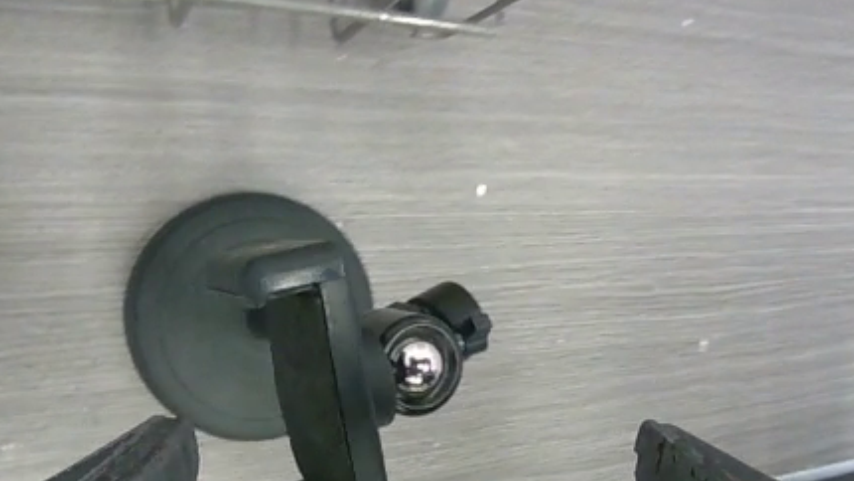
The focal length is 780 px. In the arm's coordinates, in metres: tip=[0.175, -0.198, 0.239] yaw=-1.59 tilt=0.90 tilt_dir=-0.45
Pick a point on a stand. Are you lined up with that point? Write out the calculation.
Stand: at (243, 336)
Where the gripper would land if it went straight down: (347, 415)
Error right in the picture ~ 0.020 m, after correcting for the viewing angle (in raw pixels, the point is left of the landing spot)
Error up in the picture ~ 0.006 m
Picture right, in the arm's axes = (cos(yaw), sin(yaw)) = (cos(-1.59), sin(-1.59)) = (-0.019, -1.000)
Picture up, in the arm's axes = (-sin(yaw), cos(yaw)) = (1.000, -0.019)
Move = error right * picture right + error up * picture up = 0.020 * (-0.019, -1.000) + 0.006 * (1.000, -0.019) = (0.006, -0.020) m
Goal = tip + move = (0.175, -0.198) + (0.006, -0.020) = (0.181, -0.218) m
Distance to move = sqrt(0.006**2 + (-0.020)**2) = 0.021 m
Lined up (within 0.02 m)? 0.021 >= 0.02, so no
